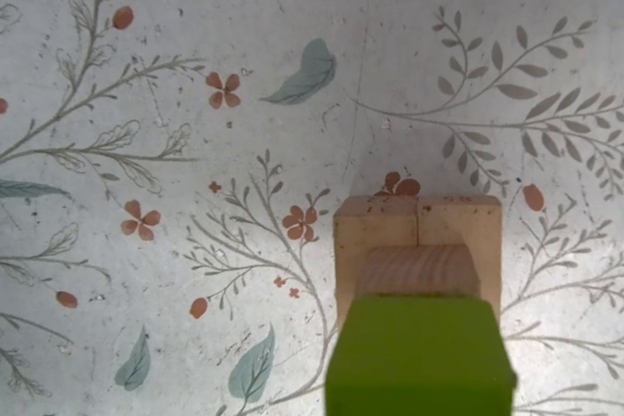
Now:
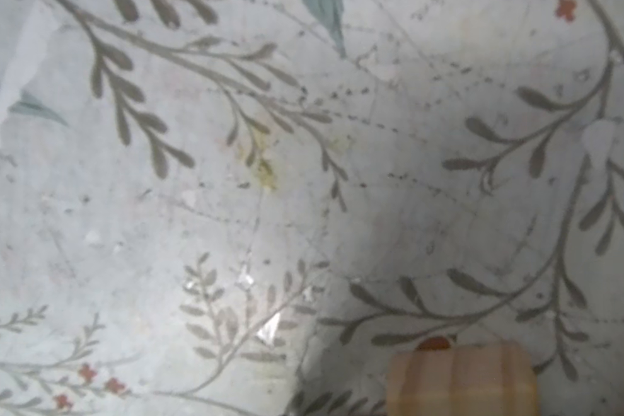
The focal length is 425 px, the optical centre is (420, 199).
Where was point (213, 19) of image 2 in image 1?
out of view
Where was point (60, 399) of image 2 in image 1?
out of view
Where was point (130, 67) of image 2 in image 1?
out of view
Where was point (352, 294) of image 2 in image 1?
out of view
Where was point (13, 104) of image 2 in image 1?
out of view
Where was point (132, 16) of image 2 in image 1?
out of view
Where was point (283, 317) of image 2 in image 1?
out of view
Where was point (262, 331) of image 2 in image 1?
out of view
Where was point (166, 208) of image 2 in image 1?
out of view
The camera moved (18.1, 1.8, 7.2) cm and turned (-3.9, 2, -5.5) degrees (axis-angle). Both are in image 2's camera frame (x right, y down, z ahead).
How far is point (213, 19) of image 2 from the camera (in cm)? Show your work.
Match in image 1: out of view, so can't triangulate
Estimated depth ≈ 7.8 cm
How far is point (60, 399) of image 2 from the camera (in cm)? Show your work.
Match in image 1: out of view, so can't triangulate
Estimated depth ≈ 9.7 cm
